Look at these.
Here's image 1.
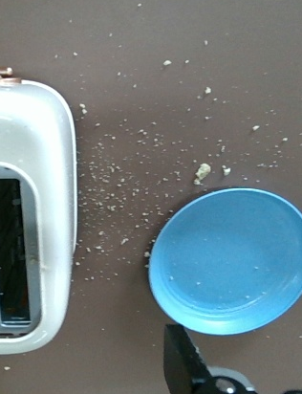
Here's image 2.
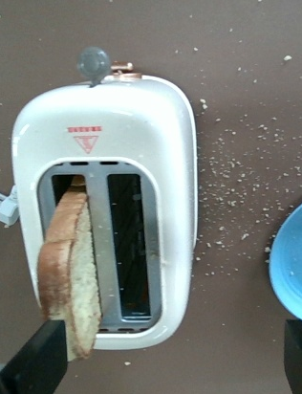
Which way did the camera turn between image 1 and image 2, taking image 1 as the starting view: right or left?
Left
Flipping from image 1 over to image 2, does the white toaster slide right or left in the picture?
Right
